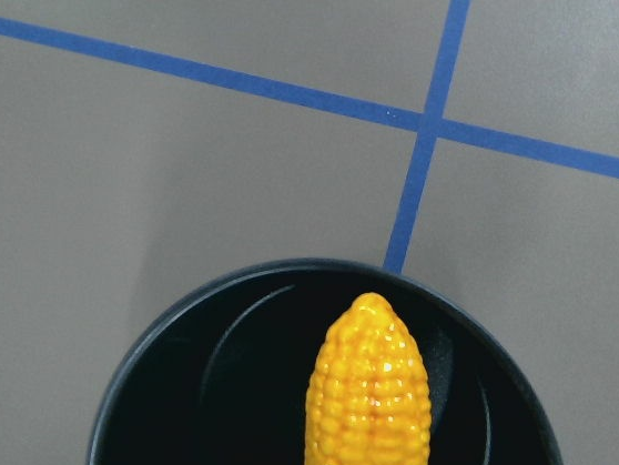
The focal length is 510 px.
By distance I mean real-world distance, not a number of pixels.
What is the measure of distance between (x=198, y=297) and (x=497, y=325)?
15.2 cm

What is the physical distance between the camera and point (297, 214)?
0.893ft

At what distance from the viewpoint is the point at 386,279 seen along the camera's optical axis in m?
0.185

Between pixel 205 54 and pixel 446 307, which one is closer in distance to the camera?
pixel 446 307

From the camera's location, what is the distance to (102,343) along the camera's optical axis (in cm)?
28.7

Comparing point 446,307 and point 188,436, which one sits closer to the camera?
point 446,307

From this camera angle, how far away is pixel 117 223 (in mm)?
288

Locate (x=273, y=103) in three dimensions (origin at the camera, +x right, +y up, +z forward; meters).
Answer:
(-0.019, 0.070, 0.277)

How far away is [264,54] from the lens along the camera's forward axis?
278 mm

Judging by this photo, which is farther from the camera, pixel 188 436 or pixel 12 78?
pixel 12 78

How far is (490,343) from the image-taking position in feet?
0.568

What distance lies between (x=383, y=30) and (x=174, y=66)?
0.116 metres

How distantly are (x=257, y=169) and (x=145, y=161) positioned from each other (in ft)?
0.210

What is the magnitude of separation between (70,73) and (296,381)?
0.703 ft

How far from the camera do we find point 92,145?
0.292 meters

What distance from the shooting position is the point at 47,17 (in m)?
0.299

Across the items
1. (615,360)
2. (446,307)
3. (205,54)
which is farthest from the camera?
(205,54)

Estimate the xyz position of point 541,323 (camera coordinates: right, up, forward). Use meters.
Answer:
(0.115, -0.045, 0.251)

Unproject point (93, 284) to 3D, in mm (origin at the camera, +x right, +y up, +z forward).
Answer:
(-120, -29, 289)

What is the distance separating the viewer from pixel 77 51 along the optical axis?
0.295 m

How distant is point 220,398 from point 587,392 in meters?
0.184

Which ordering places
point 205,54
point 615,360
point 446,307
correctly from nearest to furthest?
1. point 446,307
2. point 615,360
3. point 205,54

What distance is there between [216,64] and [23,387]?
8.30 inches
